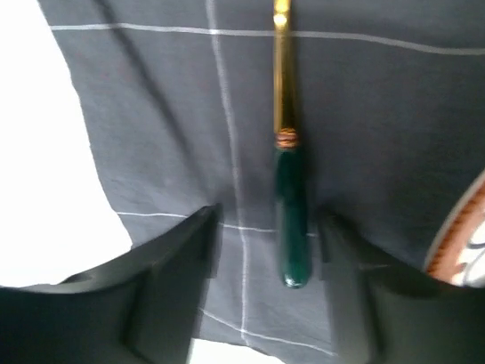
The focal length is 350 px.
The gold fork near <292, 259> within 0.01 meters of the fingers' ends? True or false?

false

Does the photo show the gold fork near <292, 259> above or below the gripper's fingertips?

below

